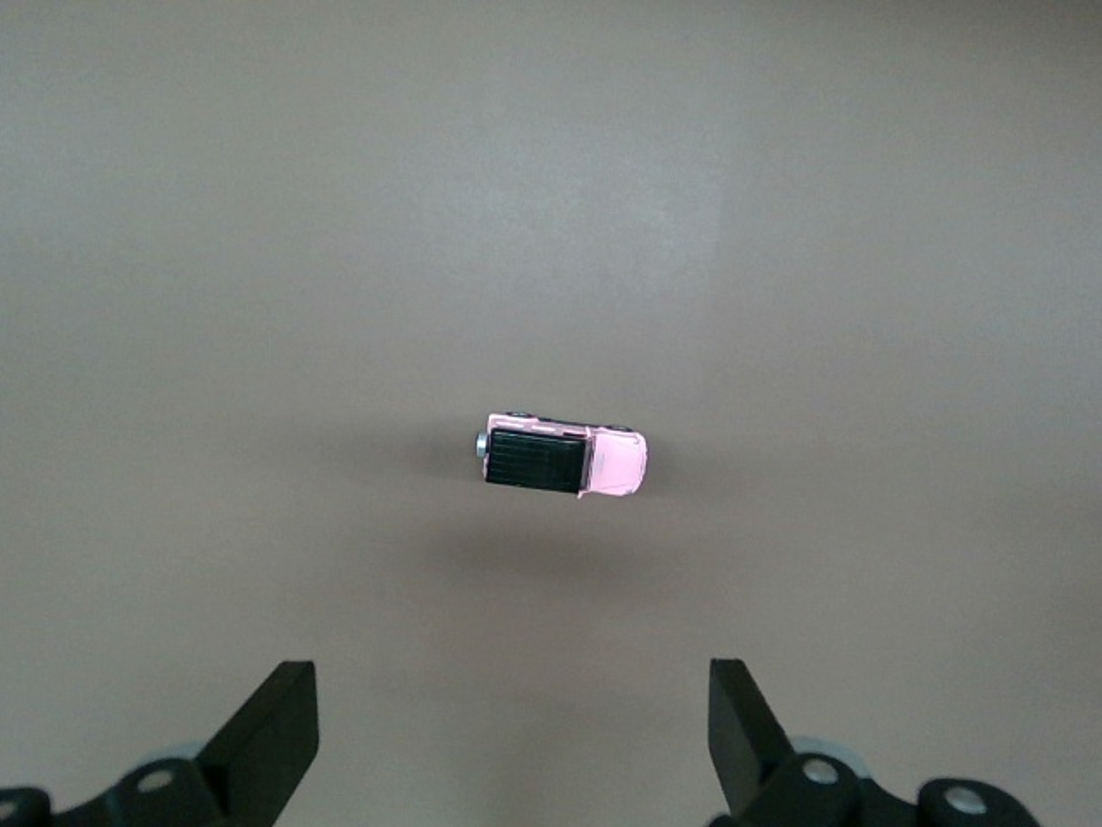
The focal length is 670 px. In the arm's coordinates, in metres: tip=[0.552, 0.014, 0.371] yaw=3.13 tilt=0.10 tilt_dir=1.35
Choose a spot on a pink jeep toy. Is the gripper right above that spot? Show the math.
Pink jeep toy: pixel (529, 452)
Going straight down, the gripper lands at: (553, 408)
Gap right in the image ≈ -0.017 m
Gap up in the image ≈ -0.022 m
Image right, in the arm's axes = (cos(yaw), sin(yaw)) = (cos(3.13), sin(3.13)) = (-1.000, 0.012)
Image up, in the arm's axes = (-sin(yaw), cos(yaw)) = (-0.012, -1.000)
Move = gap right * image right + gap up * image up = -0.017 * (-1.000, 0.012) + (-0.022) * (-0.012, -1.000) = (0.017, 0.022) m
Target = tip + move = (0.552, 0.014) + (0.017, 0.022) = (0.569, 0.036) m
Distance to move = sqrt(0.017^2 + 0.022^2) = 0.028 m
Lined up (within 0.02 m)? 0.028 >= 0.02, so no
